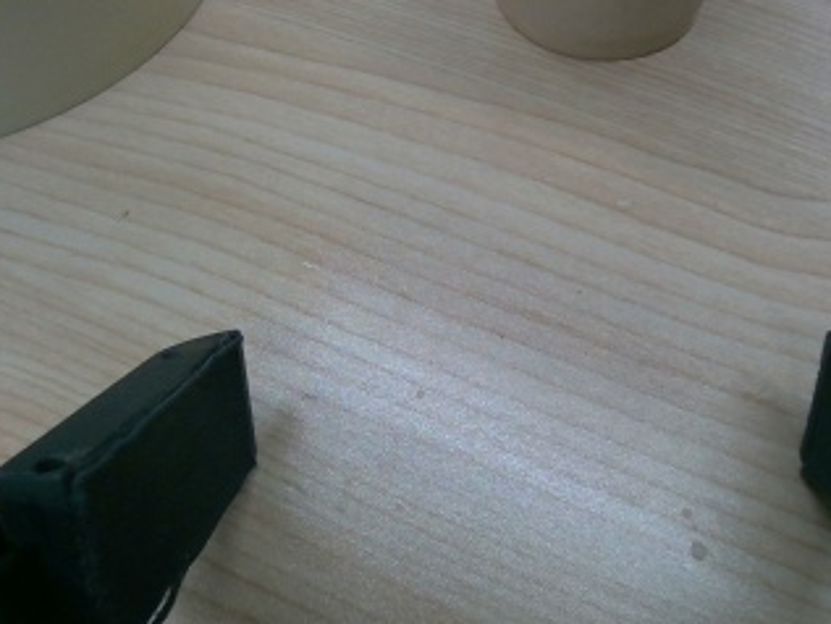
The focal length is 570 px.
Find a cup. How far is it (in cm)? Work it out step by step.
Position in the image: (591, 30)
Endpoints: (517, 30), (688, 30)
Size in pixels = 688 - 517 = 171 px
Actual size ~ 4.2 cm
Distance from the camera = focal length * actual size / size in pixels = 570 * 4.2 / 171 = 14.0 cm
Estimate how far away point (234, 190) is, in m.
0.123
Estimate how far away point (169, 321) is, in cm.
11.0
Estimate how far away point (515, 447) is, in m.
0.099
